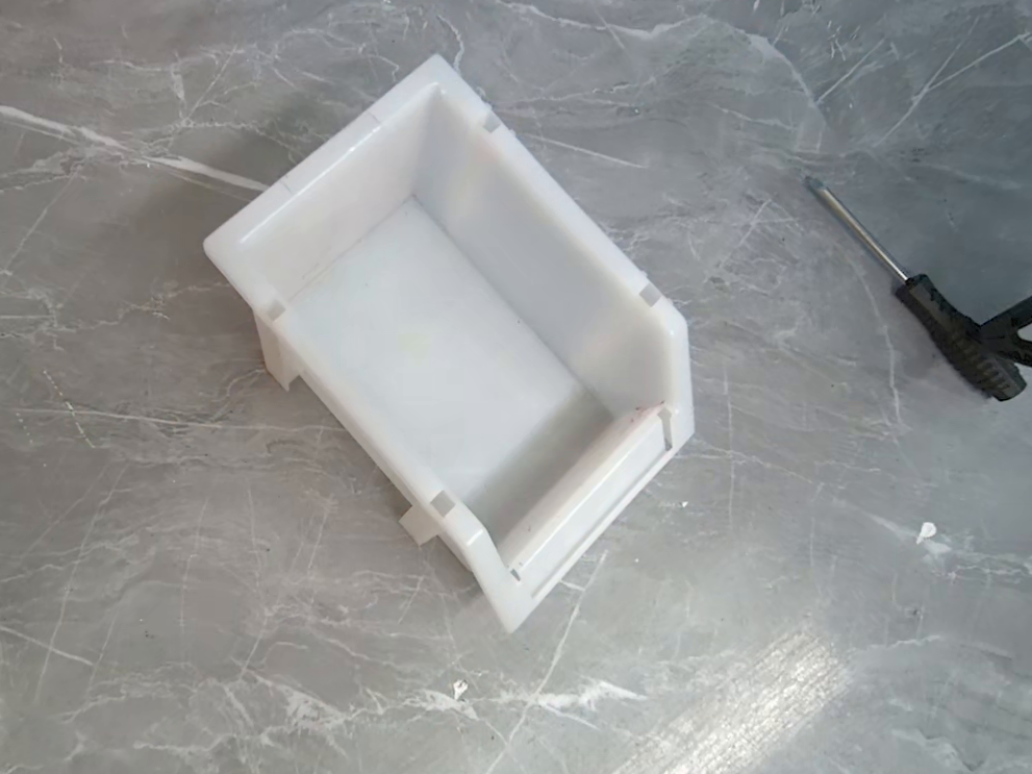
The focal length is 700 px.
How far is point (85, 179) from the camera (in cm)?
33.3
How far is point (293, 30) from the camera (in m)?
0.36
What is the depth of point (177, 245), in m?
0.33
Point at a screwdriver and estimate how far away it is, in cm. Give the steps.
Location: (983, 366)
Endpoints: (805, 181), (1014, 396)
Span in pixels = sqrt((1014 - 805)^2 + (396 - 181)^2) = 300 px
Physical span ≈ 14.6 cm
Depth = focal length * physical span / span in pixels = 700 * 14.6 / 300 = 34.1 cm
